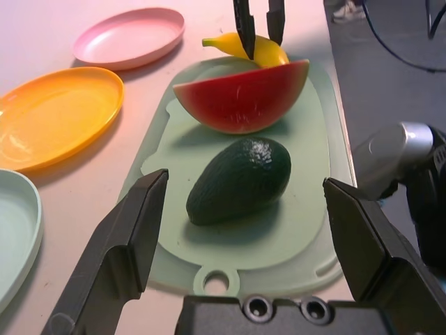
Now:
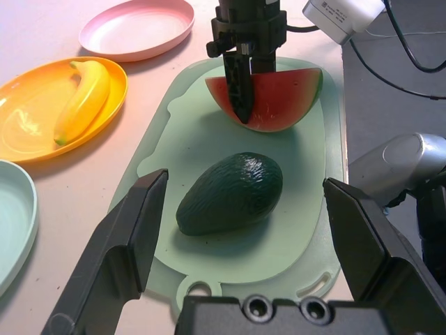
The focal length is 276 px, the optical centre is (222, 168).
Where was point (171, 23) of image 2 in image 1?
[162, 32]
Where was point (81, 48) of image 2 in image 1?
[75, 59]
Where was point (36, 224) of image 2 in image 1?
[41, 229]
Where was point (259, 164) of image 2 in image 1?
[267, 145]
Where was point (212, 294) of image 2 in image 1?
[229, 282]
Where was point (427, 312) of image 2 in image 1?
on the gripper
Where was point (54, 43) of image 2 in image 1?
[46, 58]
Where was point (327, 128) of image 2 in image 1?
[326, 116]
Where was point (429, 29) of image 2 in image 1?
[407, 32]
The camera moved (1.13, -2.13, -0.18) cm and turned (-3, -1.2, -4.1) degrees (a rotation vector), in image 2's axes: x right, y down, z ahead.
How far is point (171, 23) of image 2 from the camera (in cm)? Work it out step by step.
In image 1: (162, 32)
Lens distortion: small
Corrected for the turn = (162, 32) rotated by (3, 1.2, 4.1) degrees = (177, 10)
Shift in y = 10 - 23 = -13 px
Pixels from centre = 10 - 168 = -158 px
Depth = (focal length × move down - pixels from centre × move ahead) / shift = (276 × (-2.13) - (-158) × (-0.18)) / (-13) = (-587.88 - 28.44) / (-13) = -616.32 / (-13) = 47.4 cm
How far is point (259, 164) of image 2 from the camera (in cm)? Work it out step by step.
In image 1: (267, 145)
Lens distortion: small
Corrected for the turn = (267, 145) rotated by (3, 1.2, 4.1) degrees = (275, 134)
Shift in y = 134 - 164 = -30 px
Pixels from centre = 134 - 168 = -34 px
Depth = (focal length × move down - pixels from centre × move ahead) / shift = (276 × (-2.13) - (-34) × (-0.18)) / (-30) = (-587.88 - 6.12) / (-30) = -594 / (-30) = 19.8 cm
